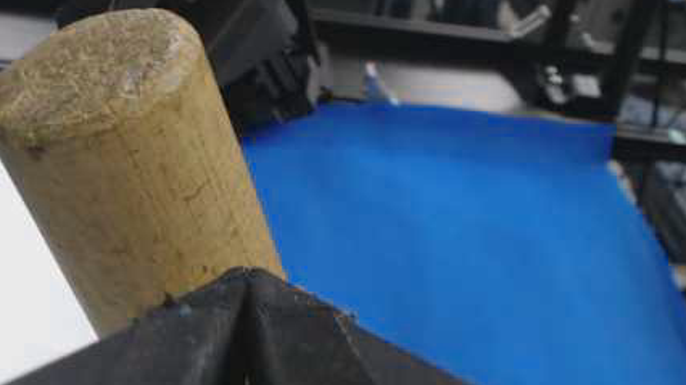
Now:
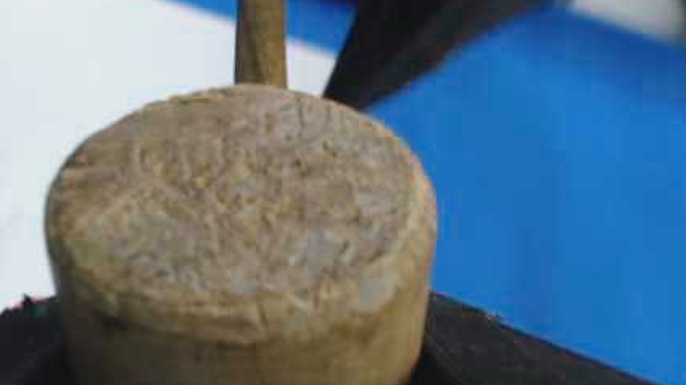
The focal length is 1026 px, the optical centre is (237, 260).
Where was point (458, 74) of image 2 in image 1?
[322, 174]
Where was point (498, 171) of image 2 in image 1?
[368, 241]
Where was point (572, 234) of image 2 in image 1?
[440, 277]
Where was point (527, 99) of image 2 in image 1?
[385, 181]
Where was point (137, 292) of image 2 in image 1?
moved
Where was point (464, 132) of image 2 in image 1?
[334, 216]
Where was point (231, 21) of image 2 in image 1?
hidden
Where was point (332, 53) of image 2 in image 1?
hidden
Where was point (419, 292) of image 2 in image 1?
moved
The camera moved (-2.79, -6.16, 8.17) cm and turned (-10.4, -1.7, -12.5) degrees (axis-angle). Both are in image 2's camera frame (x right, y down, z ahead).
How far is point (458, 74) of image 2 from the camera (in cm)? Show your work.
Same point in image 1: (322, 174)
Lens distortion: small
With the camera's turn undone = (322, 174) rotated by (10.4, 1.7, 12.5) degrees = (394, 7)
Shift in y = 7 − 74 = -67 px
Pixels from centre = 7 − 260 = -253 px
Depth = (focal length × move down − pixels from centre × move ahead) / shift = (1026 × (-6.16) − (-253) × 8.17) / (-67) = (-6320.16 − (-2067.01)) / (-67) = -4253.15 / (-67) = 63.5 cm
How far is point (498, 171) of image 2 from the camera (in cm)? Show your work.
Same point in image 1: (368, 241)
Lens distortion: small
With the camera's turn undone = (368, 241) rotated by (10.4, 1.7, 12.5) degrees = (423, 86)
Shift in y = 86 − 171 = -85 px
Pixels from centre = 86 − 260 = -174 px
Depth = (focal length × move down − pixels from centre × move ahead) / shift = (1026 × (-6.16) − (-174) × 8.17) / (-85) = (-6320.16 − (-1421.58)) / (-85) = -4898.58 / (-85) = 57.6 cm
